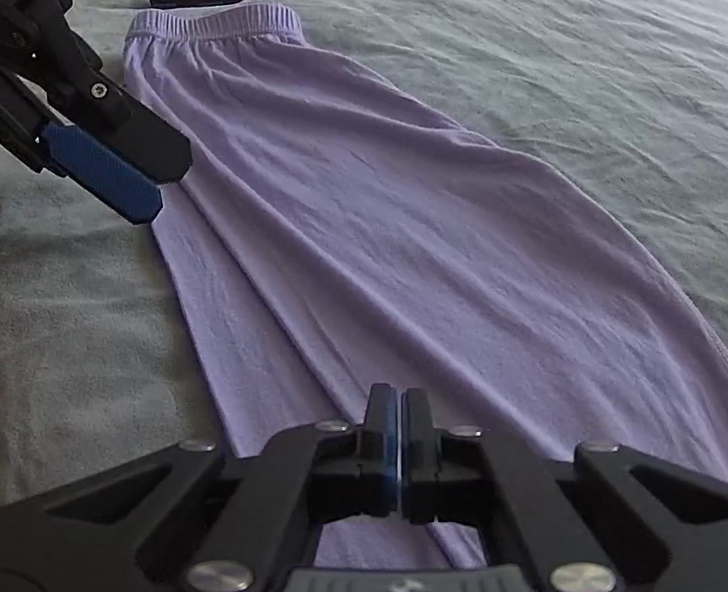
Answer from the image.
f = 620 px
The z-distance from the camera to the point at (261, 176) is 28.7 cm.
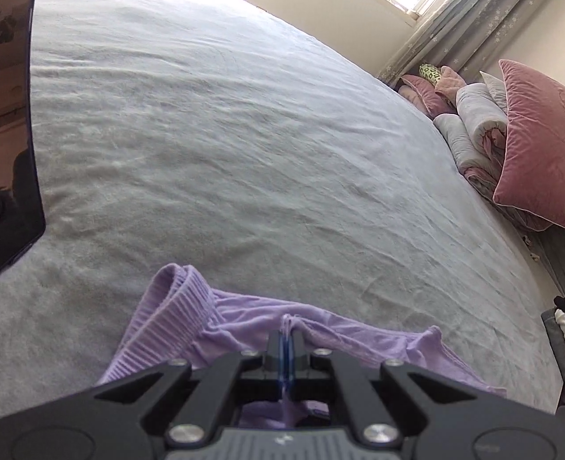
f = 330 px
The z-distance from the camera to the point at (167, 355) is 14.6 cm.
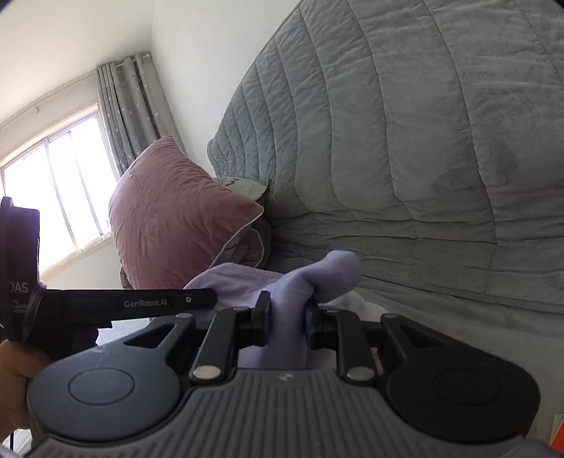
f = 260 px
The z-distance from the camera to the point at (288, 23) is 47.5 cm.
